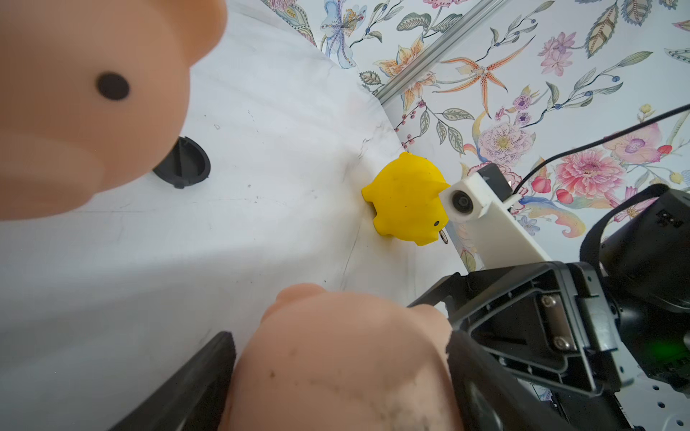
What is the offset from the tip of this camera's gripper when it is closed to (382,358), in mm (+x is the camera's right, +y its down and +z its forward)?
(13, -7, -20)

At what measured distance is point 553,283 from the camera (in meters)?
0.128

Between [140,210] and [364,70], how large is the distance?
713 mm

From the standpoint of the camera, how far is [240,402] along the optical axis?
73 millimetres

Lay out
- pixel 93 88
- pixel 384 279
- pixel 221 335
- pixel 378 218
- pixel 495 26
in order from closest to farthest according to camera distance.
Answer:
pixel 93 88 < pixel 221 335 < pixel 384 279 < pixel 378 218 < pixel 495 26

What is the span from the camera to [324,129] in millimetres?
352

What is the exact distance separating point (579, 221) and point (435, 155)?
14.89 inches

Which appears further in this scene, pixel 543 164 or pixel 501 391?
pixel 543 164

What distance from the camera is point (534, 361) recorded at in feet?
0.425

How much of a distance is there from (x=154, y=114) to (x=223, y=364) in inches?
3.24

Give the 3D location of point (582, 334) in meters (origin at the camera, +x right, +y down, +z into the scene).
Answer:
(0.122, 0.059, 0.122)

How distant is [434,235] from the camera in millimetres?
311

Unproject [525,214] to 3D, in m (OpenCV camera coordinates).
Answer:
(0.485, 0.012, 0.638)

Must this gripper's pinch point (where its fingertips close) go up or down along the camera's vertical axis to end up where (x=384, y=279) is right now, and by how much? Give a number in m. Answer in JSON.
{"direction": "down", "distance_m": 0.028}

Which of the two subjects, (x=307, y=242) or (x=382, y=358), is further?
(x=307, y=242)

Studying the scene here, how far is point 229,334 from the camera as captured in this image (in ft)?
0.304

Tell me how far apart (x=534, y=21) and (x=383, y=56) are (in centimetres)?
38.2

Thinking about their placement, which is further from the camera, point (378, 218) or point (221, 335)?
point (378, 218)

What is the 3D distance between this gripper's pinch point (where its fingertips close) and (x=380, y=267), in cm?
20.8

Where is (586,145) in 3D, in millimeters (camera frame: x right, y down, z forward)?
(579, -143, 571)

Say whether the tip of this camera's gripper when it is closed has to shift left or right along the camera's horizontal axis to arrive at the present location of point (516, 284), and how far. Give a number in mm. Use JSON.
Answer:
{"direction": "right", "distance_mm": 97}

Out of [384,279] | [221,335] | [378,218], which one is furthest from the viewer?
[378,218]

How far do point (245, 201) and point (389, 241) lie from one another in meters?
0.224

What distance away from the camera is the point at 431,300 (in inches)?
7.42

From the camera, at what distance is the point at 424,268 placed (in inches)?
16.20

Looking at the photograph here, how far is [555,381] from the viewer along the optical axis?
12.2 cm

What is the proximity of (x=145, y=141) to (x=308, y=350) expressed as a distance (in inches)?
3.28
